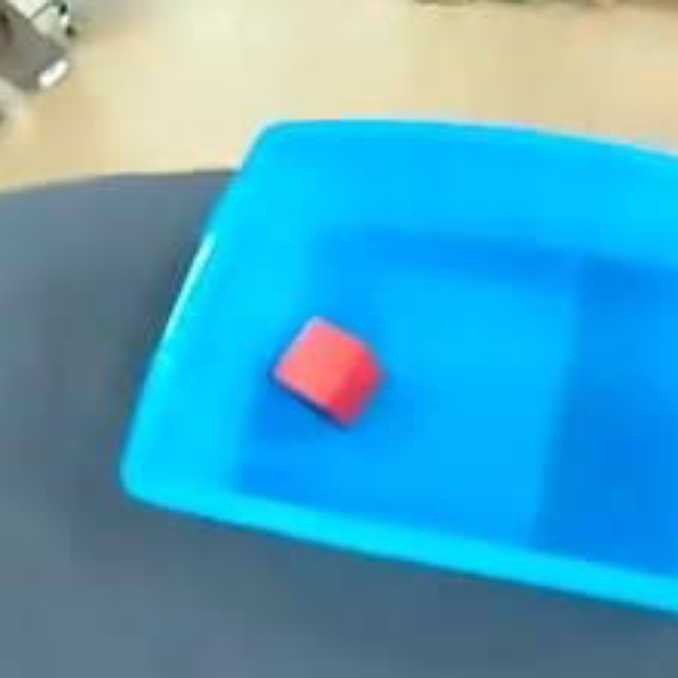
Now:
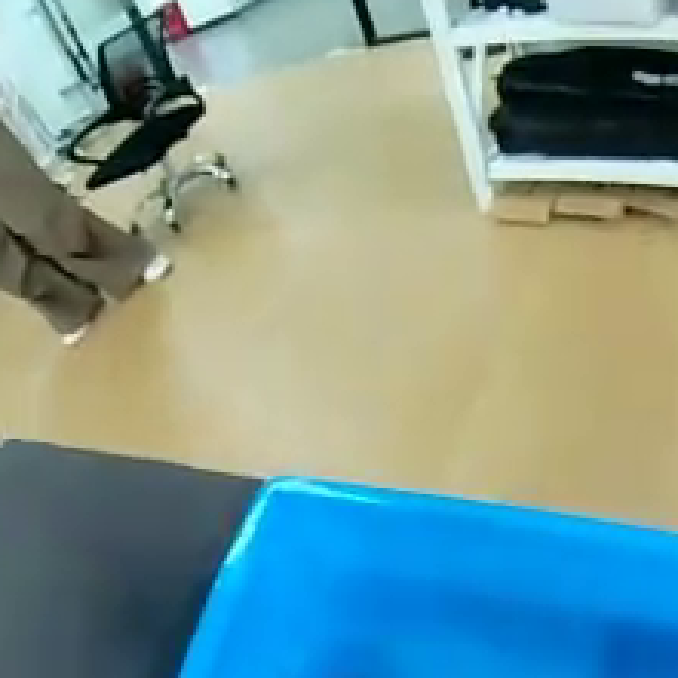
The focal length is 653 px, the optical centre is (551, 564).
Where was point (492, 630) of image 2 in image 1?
[476, 266]
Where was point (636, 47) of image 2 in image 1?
out of view
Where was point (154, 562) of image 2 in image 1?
[113, 264]
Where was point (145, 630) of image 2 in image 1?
[105, 326]
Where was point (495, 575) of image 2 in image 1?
[486, 207]
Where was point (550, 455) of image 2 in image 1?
hidden
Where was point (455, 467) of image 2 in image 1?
hidden
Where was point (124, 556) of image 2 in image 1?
[78, 267]
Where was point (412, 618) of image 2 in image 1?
[396, 261]
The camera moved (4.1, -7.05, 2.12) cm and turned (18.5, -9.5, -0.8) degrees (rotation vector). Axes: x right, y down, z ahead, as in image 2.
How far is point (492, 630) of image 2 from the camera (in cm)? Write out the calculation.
In image 1: (476, 266)
Lens distortion: too large to triangulate
Estimated depth ~ 28.2 cm
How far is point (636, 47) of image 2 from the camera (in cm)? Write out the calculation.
In image 1: out of view, so can't triangulate
Estimated depth ~ 129.3 cm
